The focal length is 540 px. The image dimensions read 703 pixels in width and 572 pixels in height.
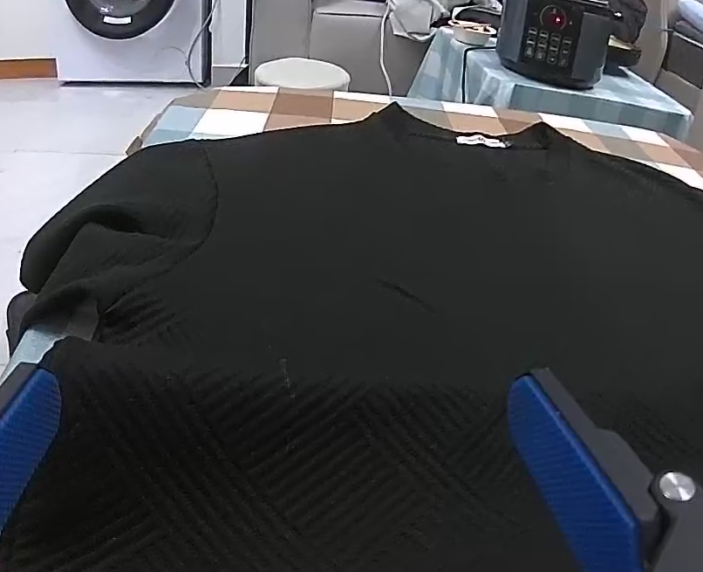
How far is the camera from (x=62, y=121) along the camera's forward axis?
190.0 cm

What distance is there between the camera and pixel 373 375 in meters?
0.293

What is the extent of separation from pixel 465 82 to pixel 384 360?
1.256 m

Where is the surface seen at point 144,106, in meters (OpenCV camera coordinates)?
(-0.861, -0.743, 2.082)

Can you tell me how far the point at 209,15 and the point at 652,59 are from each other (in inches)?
92.52

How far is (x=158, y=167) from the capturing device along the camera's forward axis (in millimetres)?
469

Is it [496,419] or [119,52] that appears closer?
[496,419]

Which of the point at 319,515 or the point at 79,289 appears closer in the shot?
the point at 319,515

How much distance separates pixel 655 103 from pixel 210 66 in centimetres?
178.7

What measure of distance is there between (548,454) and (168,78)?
245.4 cm

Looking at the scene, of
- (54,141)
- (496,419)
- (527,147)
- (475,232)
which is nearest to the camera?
(496,419)

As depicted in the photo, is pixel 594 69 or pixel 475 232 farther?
pixel 594 69

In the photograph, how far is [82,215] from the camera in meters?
0.422

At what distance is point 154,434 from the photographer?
238 millimetres

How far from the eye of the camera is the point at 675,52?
2.420m

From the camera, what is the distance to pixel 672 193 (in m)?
0.569

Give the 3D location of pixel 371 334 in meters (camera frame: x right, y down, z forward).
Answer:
(0.012, 0.028, 0.323)

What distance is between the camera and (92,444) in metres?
0.226

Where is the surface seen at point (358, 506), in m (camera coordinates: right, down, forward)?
(0.005, 0.099, 0.231)

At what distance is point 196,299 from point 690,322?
0.371 meters

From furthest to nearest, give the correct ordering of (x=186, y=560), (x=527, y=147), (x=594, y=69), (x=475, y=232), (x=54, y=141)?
(x=54, y=141)
(x=594, y=69)
(x=527, y=147)
(x=475, y=232)
(x=186, y=560)

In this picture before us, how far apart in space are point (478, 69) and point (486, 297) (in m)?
1.103

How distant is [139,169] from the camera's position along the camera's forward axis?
1.527ft
